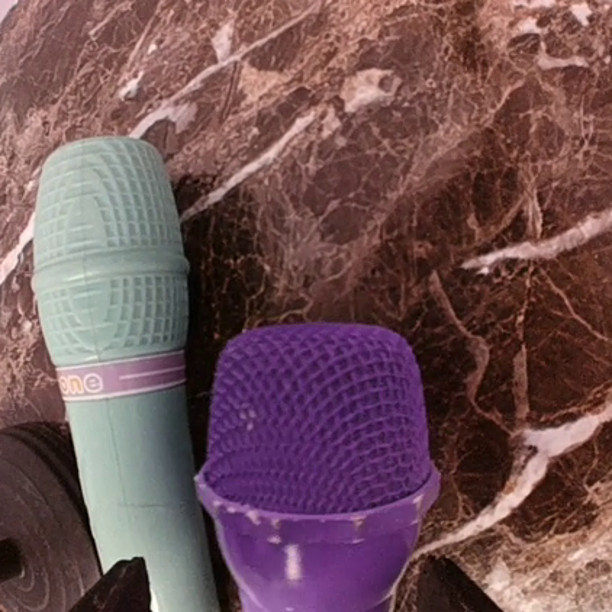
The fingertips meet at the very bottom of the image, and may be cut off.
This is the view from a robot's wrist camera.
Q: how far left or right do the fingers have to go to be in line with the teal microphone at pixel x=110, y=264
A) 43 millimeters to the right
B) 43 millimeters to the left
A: B
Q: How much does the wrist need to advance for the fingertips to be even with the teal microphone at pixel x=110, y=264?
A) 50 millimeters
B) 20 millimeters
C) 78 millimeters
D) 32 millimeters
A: A
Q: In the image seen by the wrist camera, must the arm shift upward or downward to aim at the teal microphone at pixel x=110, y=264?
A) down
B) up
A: B
